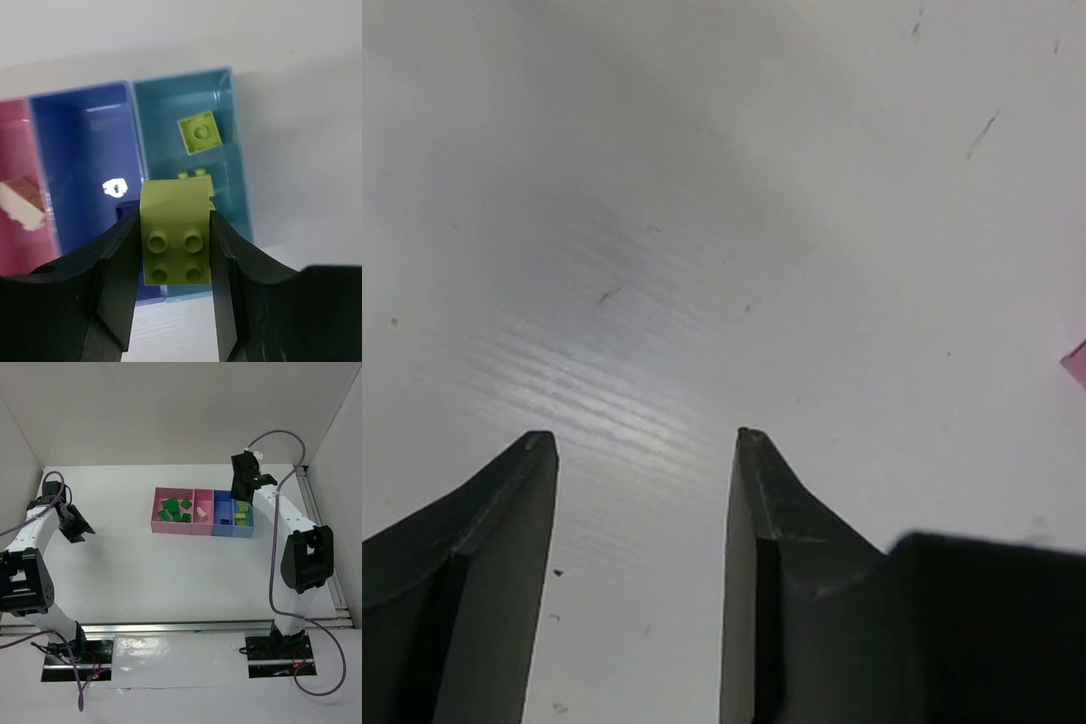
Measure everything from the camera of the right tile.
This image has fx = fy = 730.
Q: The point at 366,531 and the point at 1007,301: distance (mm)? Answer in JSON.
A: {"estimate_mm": 252}
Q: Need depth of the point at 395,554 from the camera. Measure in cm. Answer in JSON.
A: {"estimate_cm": 7.7}
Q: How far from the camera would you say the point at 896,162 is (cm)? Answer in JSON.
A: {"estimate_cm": 24.0}
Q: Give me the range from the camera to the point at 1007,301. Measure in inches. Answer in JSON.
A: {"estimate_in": 11.4}
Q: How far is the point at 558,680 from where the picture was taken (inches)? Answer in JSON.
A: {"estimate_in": 12.4}
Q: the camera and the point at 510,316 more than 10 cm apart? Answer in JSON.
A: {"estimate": true}
